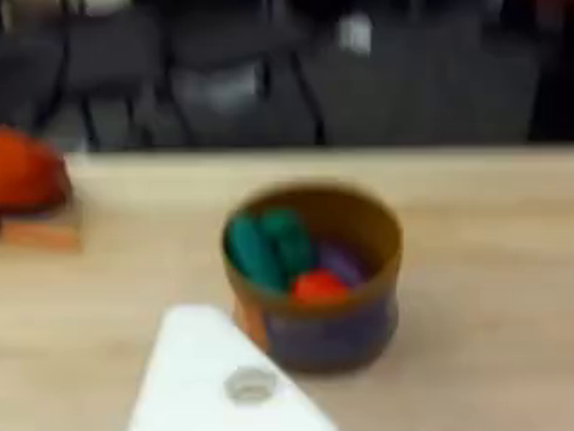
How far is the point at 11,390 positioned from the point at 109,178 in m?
0.278

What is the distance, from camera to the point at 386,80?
2.792 metres

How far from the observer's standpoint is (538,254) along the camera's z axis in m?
0.599

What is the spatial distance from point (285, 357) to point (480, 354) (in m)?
0.156

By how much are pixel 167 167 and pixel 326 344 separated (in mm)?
346

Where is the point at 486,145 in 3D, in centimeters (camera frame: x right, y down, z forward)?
(73.2, -25.6, 237.0)

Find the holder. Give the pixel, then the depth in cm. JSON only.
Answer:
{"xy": [332, 323], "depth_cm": 46.0}

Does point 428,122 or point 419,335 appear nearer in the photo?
point 419,335

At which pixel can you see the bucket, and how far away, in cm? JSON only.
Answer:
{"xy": [310, 276], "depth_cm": 50.8}

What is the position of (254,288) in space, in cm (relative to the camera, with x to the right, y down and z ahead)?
(-2.2, 5.0, 45.1)

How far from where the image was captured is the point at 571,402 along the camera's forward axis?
18.72 inches

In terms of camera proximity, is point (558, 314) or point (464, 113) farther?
point (464, 113)

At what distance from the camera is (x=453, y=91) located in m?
2.693

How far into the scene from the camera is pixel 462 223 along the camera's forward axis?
640 millimetres

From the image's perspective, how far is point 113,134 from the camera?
244.8 cm

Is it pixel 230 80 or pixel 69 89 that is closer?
pixel 69 89

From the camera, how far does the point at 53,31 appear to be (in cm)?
158.1

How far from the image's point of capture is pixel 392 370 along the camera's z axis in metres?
0.509

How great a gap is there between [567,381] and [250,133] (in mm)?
2096
